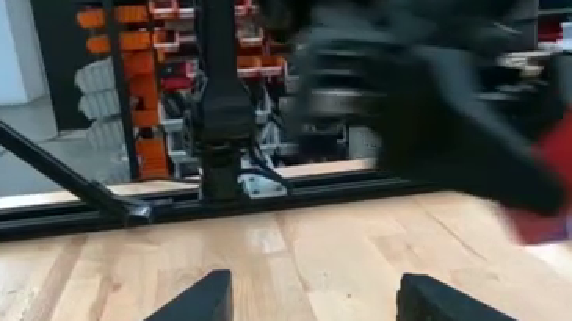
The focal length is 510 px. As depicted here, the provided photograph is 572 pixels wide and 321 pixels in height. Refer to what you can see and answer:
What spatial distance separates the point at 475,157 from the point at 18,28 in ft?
17.575

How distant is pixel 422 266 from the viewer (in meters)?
0.505

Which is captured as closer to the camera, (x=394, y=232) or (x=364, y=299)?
(x=364, y=299)

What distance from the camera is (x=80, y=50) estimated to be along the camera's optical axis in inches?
166.34

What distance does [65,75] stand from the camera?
14.116 feet

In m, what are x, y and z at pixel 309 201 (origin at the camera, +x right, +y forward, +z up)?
(0.030, 0.676, -0.055)

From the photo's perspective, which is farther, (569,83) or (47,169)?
(47,169)

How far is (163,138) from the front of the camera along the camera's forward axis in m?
2.443

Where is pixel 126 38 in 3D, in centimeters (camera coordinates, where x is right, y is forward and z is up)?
(-76.2, 242.4, 57.6)

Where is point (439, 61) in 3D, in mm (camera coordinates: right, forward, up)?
(62, 211, 39)

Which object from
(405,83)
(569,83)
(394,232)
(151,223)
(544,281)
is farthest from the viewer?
(151,223)

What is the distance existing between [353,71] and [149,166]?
2.529 m

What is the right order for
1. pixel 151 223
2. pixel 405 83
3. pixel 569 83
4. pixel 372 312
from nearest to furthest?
pixel 405 83 → pixel 569 83 → pixel 372 312 → pixel 151 223

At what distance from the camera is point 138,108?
256.3cm

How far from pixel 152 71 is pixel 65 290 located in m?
2.081

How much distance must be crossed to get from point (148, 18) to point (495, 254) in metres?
2.186

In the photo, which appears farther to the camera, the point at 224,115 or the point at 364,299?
the point at 224,115

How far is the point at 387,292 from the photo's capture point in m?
0.463

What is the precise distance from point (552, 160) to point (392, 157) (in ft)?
0.202

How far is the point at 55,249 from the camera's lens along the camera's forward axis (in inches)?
23.07

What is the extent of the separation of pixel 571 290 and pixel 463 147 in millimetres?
327

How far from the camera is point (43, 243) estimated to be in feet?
1.995

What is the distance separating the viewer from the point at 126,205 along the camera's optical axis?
2.080 feet
